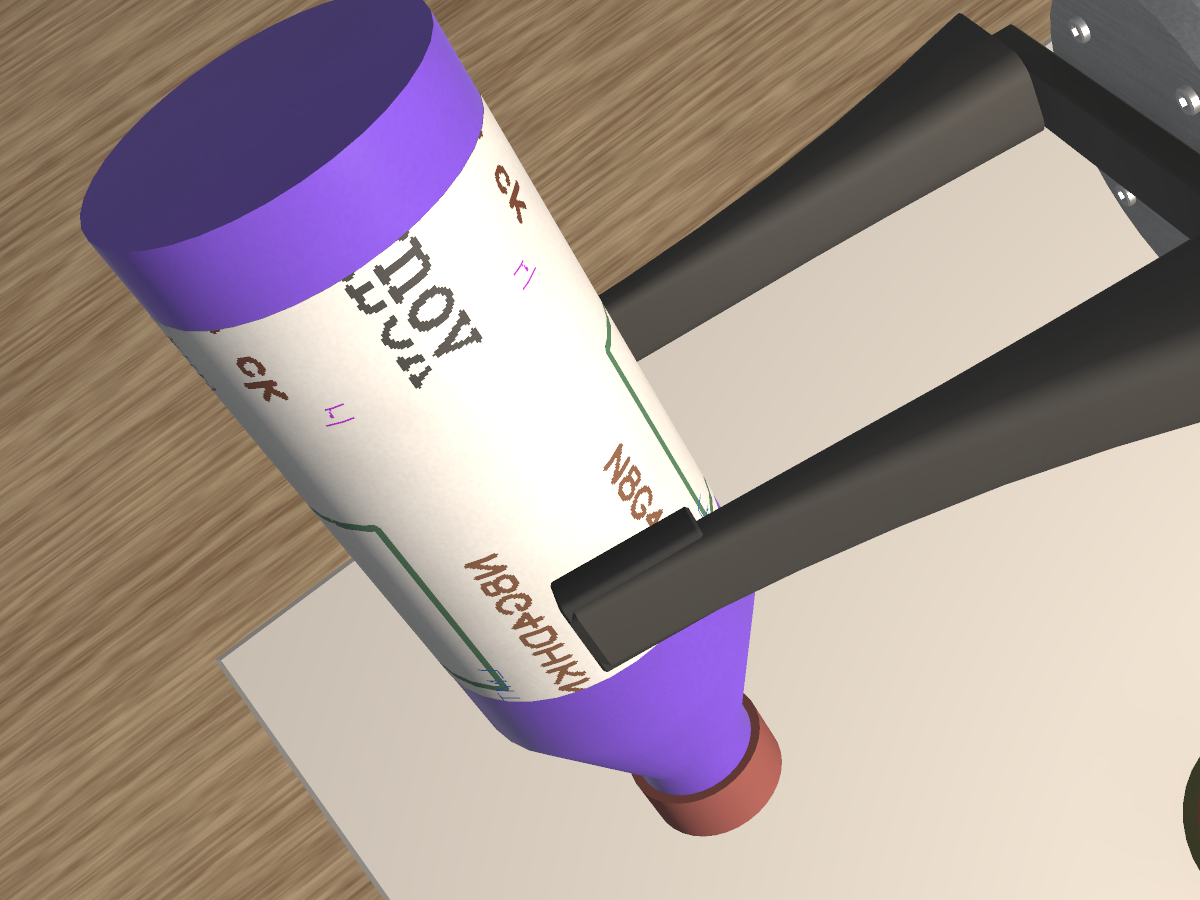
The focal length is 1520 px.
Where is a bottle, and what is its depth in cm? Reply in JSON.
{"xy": [432, 379], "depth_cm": 22.1}
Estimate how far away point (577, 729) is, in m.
0.272
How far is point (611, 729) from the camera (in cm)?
27.2
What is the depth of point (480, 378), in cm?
22.4
